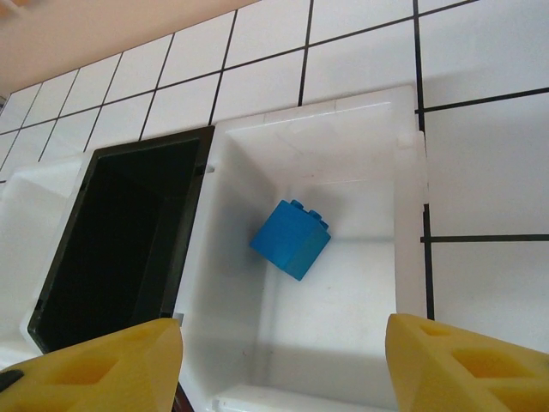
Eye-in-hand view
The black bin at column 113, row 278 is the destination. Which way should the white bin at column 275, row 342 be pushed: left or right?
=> Left.
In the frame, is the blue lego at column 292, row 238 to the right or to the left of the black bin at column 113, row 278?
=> Right.
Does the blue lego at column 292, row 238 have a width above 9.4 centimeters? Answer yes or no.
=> No.
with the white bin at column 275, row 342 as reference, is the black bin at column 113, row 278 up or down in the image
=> Up.
